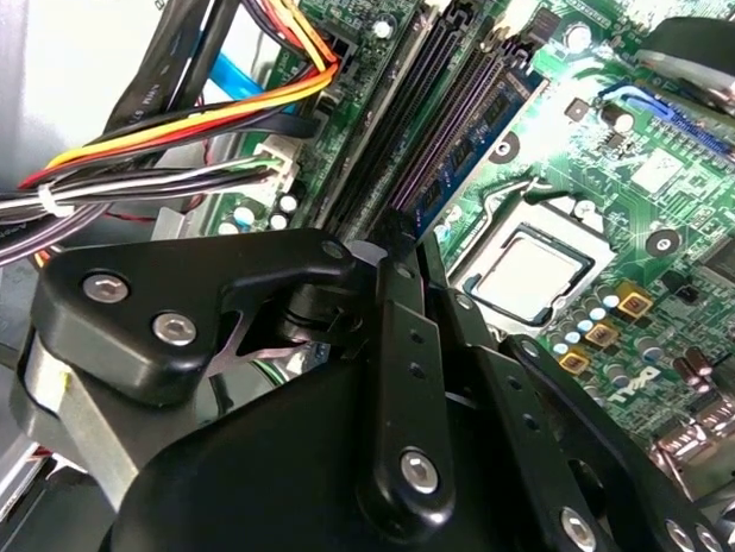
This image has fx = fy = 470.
Is the point at (479, 24) more than 3 inches from where the picture was taken? True or false?

true

When you look at this photo, can you tell me which of the two, the point at (615, 215) or the point at (649, 105), is positioned farther away from the camera that took it?

the point at (615, 215)

What's the depth of the point at (313, 399) in this frame, in inches?

3.1 inches

Distance between the point at (220, 239) and the point at (479, 24) please
(in inches)

3.8 inches

What distance separates the point at (220, 239) from the camera, in inches?

3.9 inches

How far does the point at (472, 478) lie from the point of view of this shot, in inches?

3.1 inches

